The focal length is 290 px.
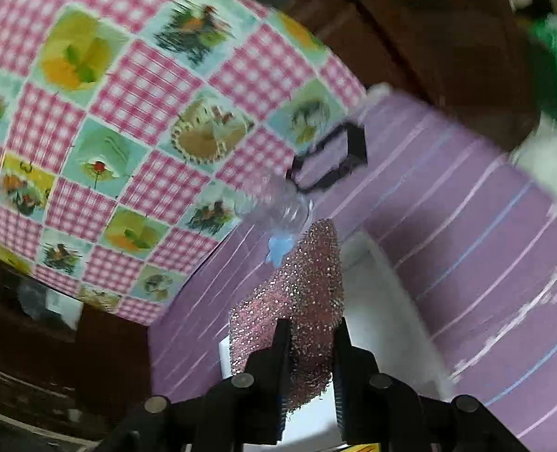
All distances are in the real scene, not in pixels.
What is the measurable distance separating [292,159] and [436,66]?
0.35 metres

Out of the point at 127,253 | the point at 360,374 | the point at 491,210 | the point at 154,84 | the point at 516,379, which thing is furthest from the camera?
the point at 127,253

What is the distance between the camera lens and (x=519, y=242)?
0.19m

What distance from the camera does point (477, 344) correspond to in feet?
0.61

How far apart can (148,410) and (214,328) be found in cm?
47.3

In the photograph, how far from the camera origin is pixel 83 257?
500 millimetres

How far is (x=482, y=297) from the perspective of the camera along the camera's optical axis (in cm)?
20.1

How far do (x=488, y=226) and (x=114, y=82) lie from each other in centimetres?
47.9

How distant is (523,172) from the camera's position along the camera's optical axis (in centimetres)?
20.9

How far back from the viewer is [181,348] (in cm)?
57.3

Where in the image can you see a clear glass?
[277,207]

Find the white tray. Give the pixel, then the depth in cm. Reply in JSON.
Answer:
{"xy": [386, 283], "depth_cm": 28.5}

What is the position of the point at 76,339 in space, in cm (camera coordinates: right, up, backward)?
(-67.7, -34.0, -70.3)

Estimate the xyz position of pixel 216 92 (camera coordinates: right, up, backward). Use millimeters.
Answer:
(-95, 197, -381)

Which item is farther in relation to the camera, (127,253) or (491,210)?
(127,253)

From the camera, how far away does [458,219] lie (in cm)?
25.2

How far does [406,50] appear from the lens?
0.41 meters

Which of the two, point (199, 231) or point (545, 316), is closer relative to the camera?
point (545, 316)

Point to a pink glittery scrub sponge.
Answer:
(300, 292)

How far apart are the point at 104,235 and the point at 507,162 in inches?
25.38

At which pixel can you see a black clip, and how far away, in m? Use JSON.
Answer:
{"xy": [335, 154], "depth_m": 0.435}
